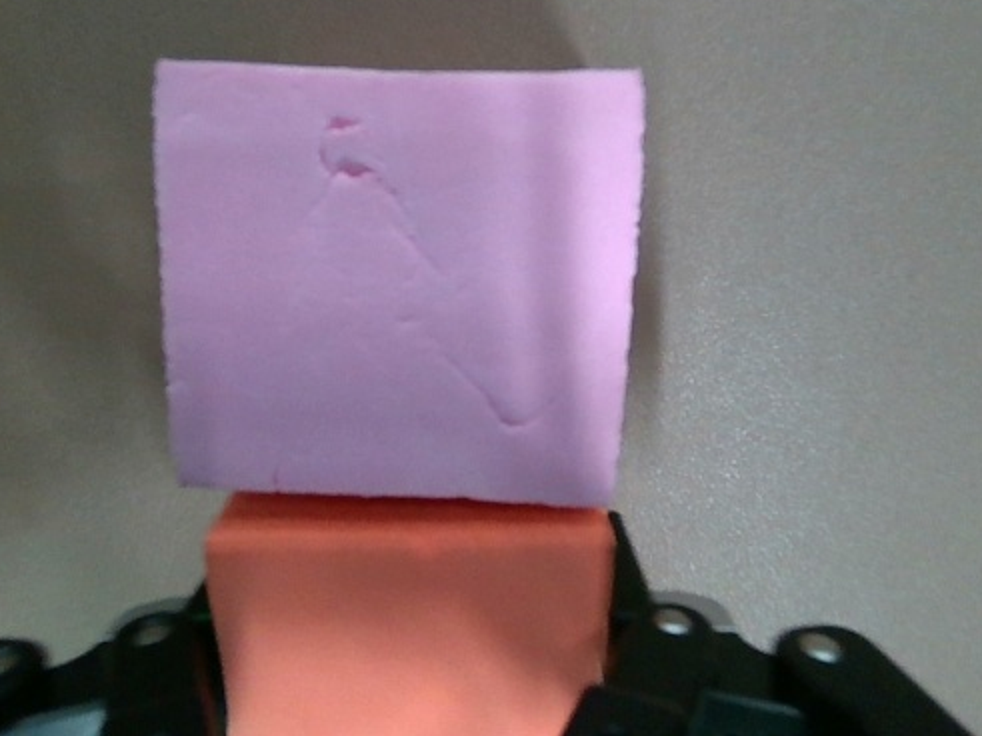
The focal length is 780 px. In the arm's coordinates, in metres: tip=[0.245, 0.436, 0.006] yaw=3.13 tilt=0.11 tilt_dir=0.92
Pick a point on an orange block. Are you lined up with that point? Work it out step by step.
Orange block: at (411, 607)
Going straight down, the gripper lands at: (433, 542)
Error right in the image ≈ 0.003 m
Error up in the image ≈ 0.020 m (as if seen from straight overhead; perspective puts the point's pixel below the landing spot)
Image right, in the arm's axes = (cos(yaw), sin(yaw)) = (cos(3.13), sin(3.13)) = (-1.000, 0.012)
Image up, in the arm's axes = (-sin(yaw), cos(yaw)) = (-0.012, -1.000)
Move = error right · image right + error up · image up = 0.003 · (-1.000, 0.012) + 0.020 · (-0.012, -1.000) = (-0.003, -0.020) m
Goal = tip + move = (0.245, 0.436) + (-0.003, -0.020) = (0.242, 0.416) m
Length of the move = √((-0.003)² + (-0.020)²) = 0.02022 m
Lined up (within 0.02 m)? 0.02022 ≥ 0.02, so no
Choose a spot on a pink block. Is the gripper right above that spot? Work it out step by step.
Pink block: at (403, 281)
Going straight down, the gripper lands at: (433, 542)
Error right in the image ≈ 0.003 m
Error up in the image ≈ 0.068 m
Image right, in the arm's axes = (cos(yaw), sin(yaw)) = (cos(3.13), sin(3.13)) = (-1.000, 0.012)
Image up, in the arm's axes = (-sin(yaw), cos(yaw)) = (-0.012, -1.000)
Move = error right · image right + error up · image up = 0.003 · (-1.000, 0.012) + 0.068 · (-0.012, -1.000) = (-0.004, -0.068) m
Goal = tip + move = (0.245, 0.436) + (-0.004, -0.068) = (0.241, 0.368) m
Length of the move = √((-0.004)² + (-0.068)²) = 0.068 m
Lined up (within 0.02 m)? 0.068 ≥ 0.02, so no
